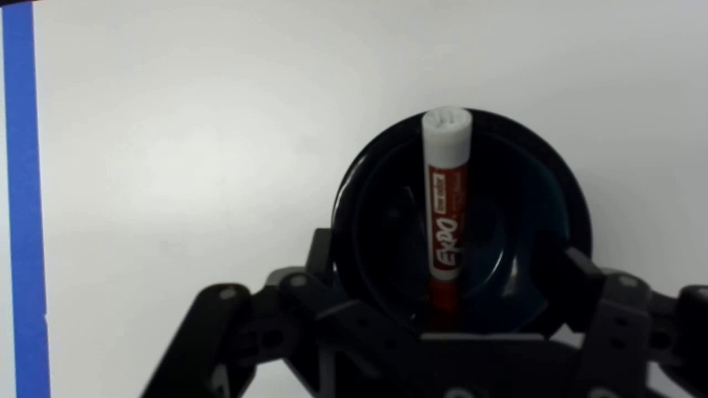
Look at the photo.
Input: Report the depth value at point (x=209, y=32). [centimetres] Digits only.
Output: 27.7
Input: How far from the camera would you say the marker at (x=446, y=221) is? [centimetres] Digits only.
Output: 17.2
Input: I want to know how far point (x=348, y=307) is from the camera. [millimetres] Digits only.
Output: 98
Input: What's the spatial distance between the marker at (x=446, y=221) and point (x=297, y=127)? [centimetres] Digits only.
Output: 13.5
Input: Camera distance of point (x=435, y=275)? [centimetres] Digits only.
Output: 19.9
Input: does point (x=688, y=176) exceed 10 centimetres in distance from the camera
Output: yep
